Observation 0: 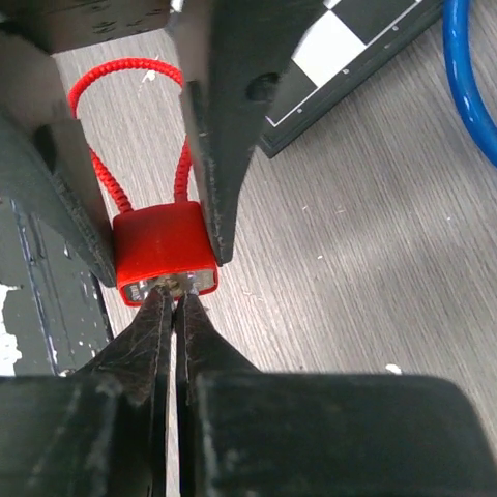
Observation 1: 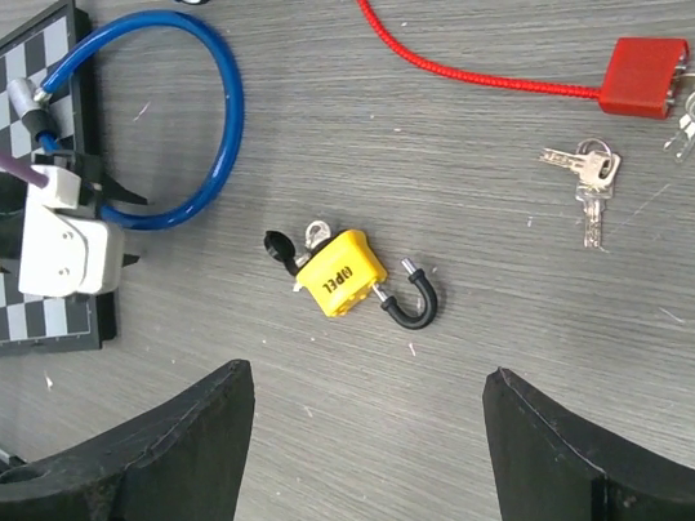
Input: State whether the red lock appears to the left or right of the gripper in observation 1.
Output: right
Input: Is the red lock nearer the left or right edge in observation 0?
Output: left
